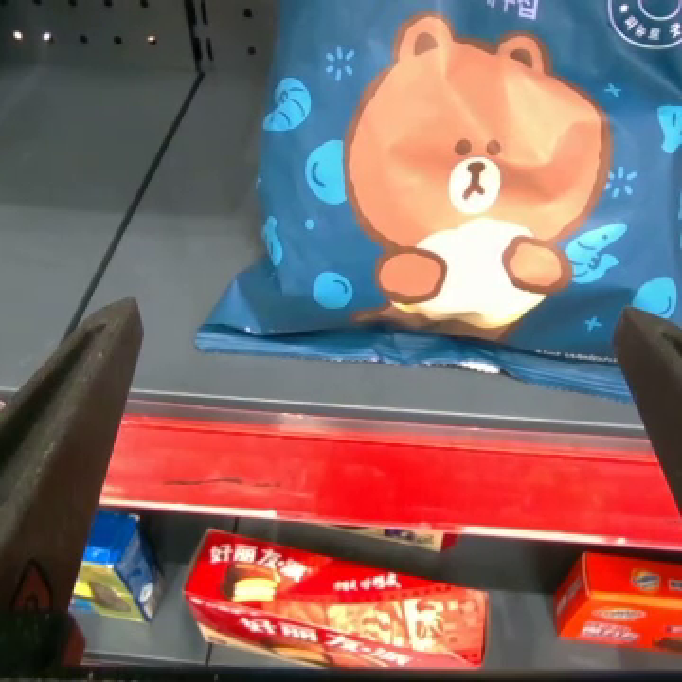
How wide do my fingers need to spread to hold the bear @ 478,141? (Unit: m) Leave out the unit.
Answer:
0.072
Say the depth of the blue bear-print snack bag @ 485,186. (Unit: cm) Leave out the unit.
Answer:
17.6
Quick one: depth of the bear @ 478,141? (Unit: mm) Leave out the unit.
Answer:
172
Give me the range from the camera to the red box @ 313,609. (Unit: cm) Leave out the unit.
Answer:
45.2
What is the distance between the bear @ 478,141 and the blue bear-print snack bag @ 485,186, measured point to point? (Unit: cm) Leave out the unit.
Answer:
1.3
